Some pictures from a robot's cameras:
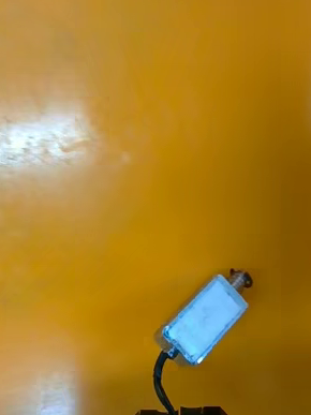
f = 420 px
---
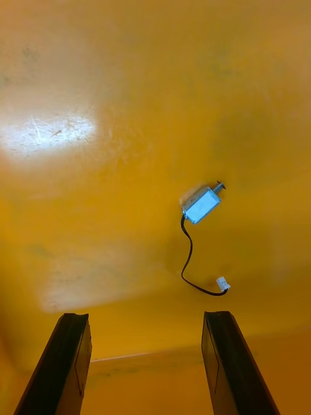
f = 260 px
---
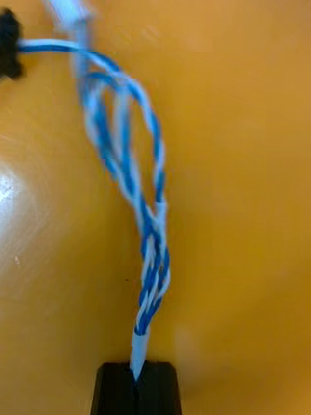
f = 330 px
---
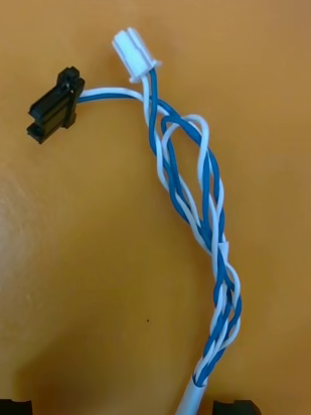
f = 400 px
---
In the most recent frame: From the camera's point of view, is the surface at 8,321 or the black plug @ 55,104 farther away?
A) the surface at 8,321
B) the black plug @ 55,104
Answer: A
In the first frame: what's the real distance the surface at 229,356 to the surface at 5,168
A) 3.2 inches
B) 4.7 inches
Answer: A
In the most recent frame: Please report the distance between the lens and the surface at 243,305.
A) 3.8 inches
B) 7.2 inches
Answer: A
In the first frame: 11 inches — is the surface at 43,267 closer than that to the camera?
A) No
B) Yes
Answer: B
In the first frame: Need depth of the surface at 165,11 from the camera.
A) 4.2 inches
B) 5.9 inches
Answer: A
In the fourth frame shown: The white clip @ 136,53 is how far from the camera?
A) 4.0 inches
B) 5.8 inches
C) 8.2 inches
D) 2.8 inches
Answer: D
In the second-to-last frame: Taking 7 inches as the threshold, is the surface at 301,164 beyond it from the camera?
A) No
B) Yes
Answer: A
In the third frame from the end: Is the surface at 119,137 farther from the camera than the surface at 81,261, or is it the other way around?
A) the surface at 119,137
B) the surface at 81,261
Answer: B
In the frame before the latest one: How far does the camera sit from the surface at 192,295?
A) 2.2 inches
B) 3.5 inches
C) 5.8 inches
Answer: B
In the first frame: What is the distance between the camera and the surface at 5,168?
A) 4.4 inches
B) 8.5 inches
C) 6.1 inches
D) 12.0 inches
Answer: A
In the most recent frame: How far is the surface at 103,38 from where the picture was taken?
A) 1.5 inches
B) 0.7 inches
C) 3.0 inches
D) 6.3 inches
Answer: C
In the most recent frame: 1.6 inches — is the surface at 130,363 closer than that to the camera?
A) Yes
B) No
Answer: B
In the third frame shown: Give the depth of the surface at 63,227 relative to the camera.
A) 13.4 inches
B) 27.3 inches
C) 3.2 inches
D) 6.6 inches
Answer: C
